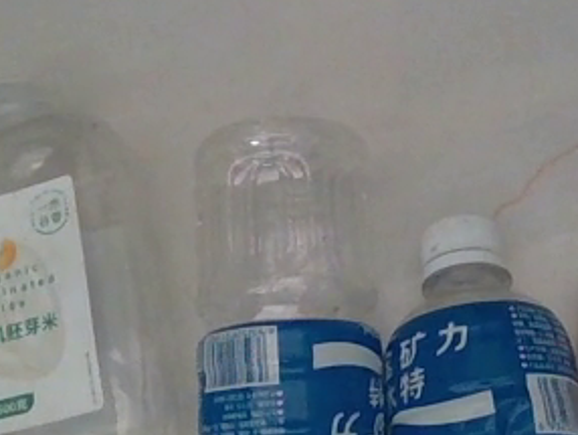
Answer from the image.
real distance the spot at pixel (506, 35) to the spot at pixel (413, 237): 9.7 cm
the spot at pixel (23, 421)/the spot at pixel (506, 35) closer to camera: The spot at pixel (23, 421)
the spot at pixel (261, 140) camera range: 27.4 cm
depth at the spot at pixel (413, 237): 31.5 cm
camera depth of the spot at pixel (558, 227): 30.6 cm
